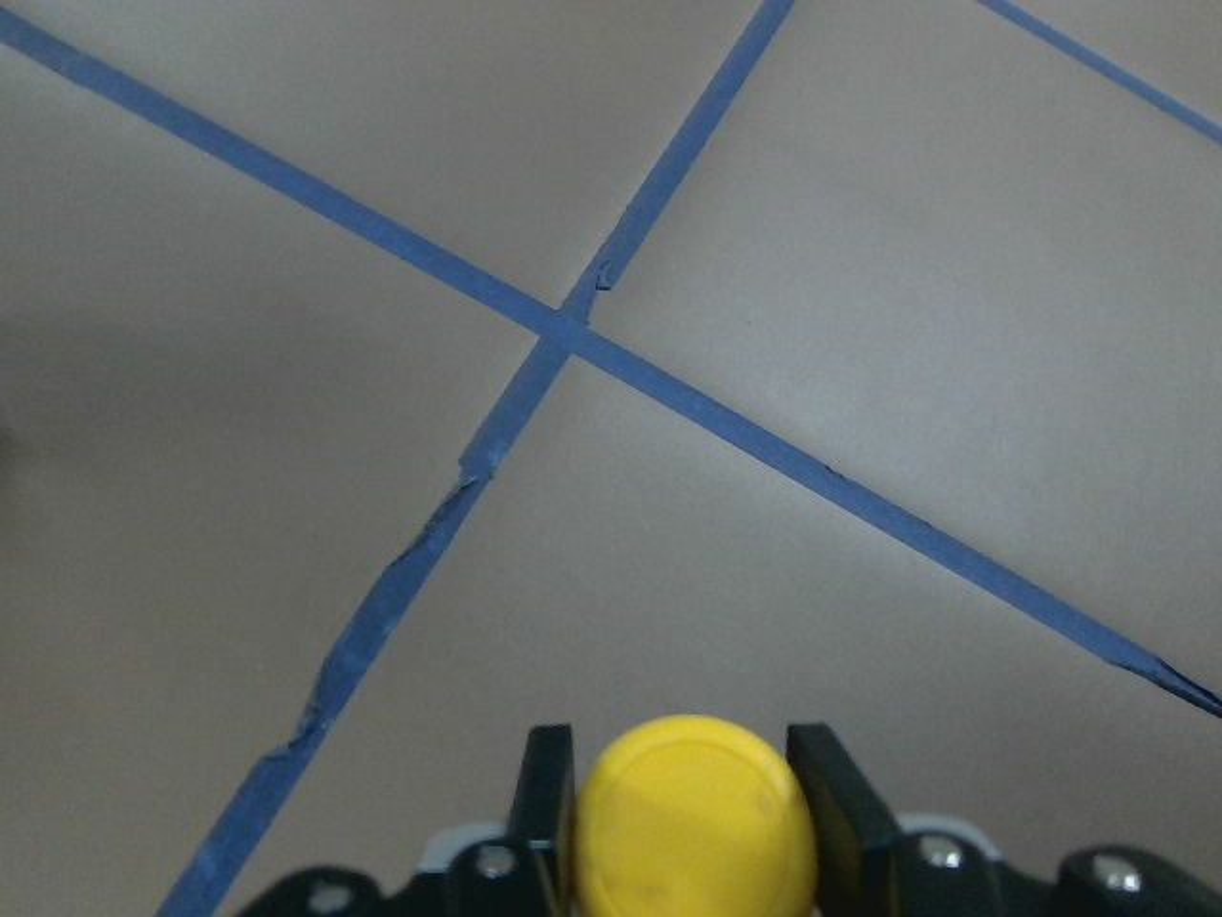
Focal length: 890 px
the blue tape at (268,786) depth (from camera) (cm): 20.3
